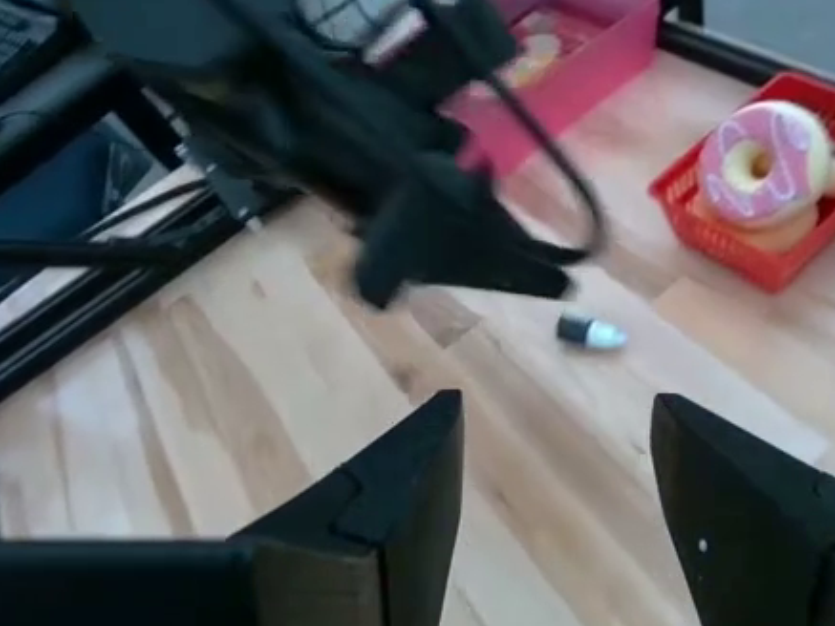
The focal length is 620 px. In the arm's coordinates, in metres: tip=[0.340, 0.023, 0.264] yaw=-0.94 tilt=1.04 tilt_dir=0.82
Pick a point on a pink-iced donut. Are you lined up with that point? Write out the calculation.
Pink-iced donut: pixel (765, 155)
Spot straight below the gripper: below the picture
Error right in the picture ~ 0.104 m
Error up in the picture ~ 0.275 m
Picture right, in the arm's axes = (cos(yaw), sin(yaw)) = (cos(-0.94), sin(-0.94)) = (0.590, -0.808)
Picture up, in the arm's axes = (-sin(yaw), cos(yaw)) = (0.808, 0.590)
Move = error right * picture right + error up * picture up = 0.104 * (0.590, -0.808) + 0.275 * (0.808, 0.590) = (0.284, 0.078) m
New position = tip + move = (0.340, 0.023) + (0.284, 0.078) = (0.624, 0.101) m
Distance to move = sqrt(0.284**2 + 0.078**2) = 0.295 m
Lined up (within 0.02 m)? 0.295 >= 0.02, so no
